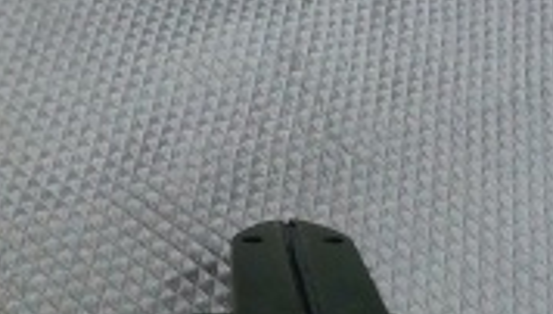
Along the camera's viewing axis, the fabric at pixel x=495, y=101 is 6.9 in out.
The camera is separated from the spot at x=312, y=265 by 3.7 in.
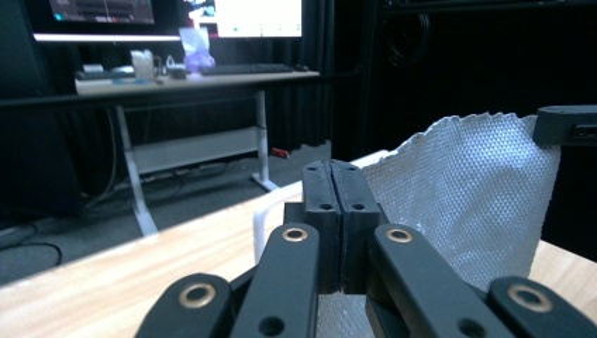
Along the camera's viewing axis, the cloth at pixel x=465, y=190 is 7.7 in out.
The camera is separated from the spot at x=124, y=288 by 15.0 in.
